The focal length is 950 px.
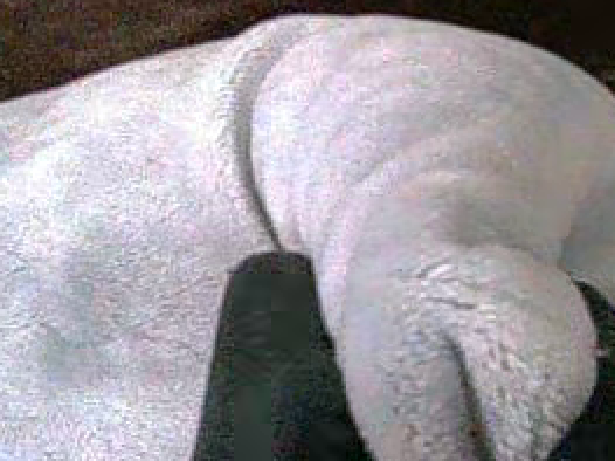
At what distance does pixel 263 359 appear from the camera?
69 millimetres

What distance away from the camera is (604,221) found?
10.3 centimetres

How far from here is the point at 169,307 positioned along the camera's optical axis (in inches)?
4.25

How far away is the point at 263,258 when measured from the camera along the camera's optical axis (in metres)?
0.09

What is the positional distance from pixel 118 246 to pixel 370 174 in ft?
0.15

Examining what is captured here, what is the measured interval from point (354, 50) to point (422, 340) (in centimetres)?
5.3

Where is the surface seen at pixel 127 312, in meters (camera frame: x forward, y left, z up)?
(0.110, 0.021, -0.009)

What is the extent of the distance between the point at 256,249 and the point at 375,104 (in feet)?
0.07

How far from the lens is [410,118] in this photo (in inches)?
3.33

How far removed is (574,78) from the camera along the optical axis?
103mm

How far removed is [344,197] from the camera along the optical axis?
0.262 feet

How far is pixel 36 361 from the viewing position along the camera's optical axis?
11.2cm

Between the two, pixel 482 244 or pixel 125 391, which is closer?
pixel 482 244

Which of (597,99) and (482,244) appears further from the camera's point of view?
(597,99)

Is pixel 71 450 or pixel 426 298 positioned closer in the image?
pixel 426 298

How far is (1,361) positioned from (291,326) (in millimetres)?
57

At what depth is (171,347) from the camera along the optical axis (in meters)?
0.11

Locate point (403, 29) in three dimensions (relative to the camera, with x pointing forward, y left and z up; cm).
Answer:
(10.8, -1.1, 2.3)

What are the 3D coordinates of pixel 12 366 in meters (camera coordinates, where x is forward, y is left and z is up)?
(0.113, 0.035, -0.016)

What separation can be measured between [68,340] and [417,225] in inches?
2.33
